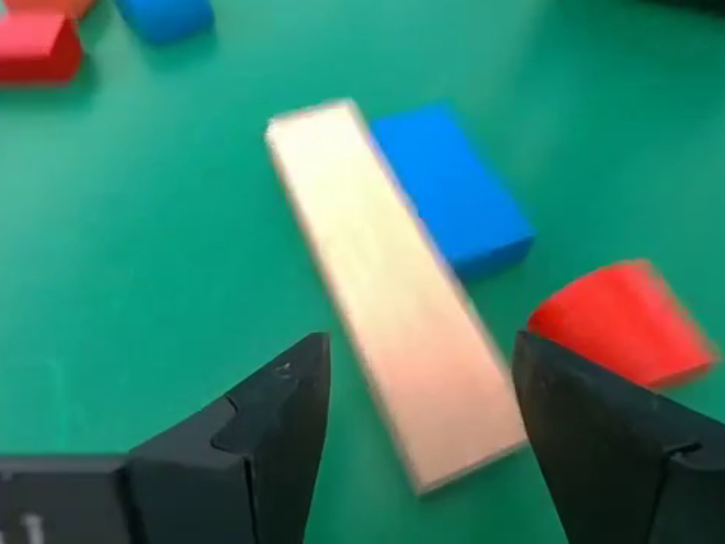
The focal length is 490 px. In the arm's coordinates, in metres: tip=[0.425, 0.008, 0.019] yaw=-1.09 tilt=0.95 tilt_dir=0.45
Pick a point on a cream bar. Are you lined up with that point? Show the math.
Cream bar: at (393, 292)
Where the gripper would land if it went straight down: (416, 373)
Gap right in the image ~ -0.005 m
Gap up in the image ~ 0.021 m
Image right, in the arm's axes = (cos(yaw), sin(yaw)) = (cos(-1.09), sin(-1.09)) = (0.462, -0.887)
Image up, in the arm's axes = (-sin(yaw), cos(yaw)) = (0.887, 0.462)
Move = gap right * image right + gap up * image up = -0.005 * (0.462, -0.887) + 0.021 * (0.887, 0.462) = (0.016, 0.014) m
Target = tip + move = (0.425, 0.008) + (0.016, 0.014) = (0.441, 0.022) m
Distance to move = sqrt(0.016**2 + 0.014**2) = 0.021 m
Lined up (within 0.02 m)? 0.021 >= 0.02, so no
